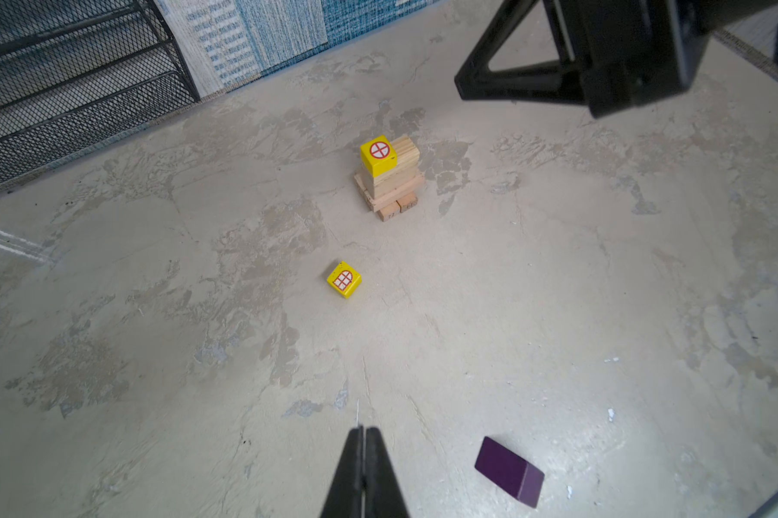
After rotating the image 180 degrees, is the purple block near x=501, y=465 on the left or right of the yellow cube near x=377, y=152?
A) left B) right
A)
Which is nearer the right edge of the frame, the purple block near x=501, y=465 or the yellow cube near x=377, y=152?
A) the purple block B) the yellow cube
A)
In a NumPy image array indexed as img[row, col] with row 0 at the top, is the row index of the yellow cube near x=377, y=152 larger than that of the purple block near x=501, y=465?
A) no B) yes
A)
